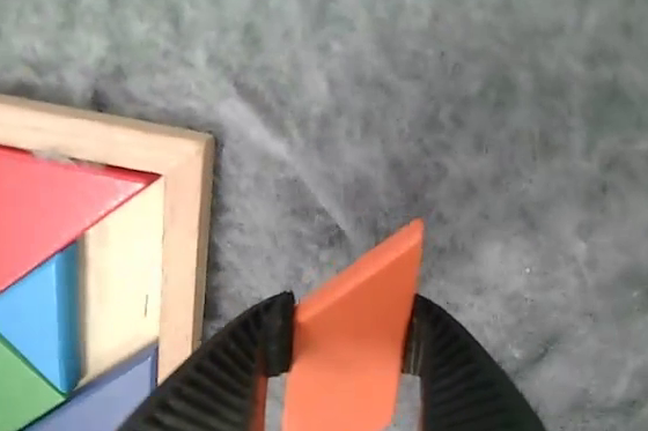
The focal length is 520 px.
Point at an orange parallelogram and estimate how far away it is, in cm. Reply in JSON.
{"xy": [352, 321], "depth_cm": 12.2}
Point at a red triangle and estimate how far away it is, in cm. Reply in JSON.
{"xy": [42, 203], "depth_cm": 14.1}
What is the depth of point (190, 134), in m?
0.14
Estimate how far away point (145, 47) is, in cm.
13.4
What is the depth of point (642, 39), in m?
0.13
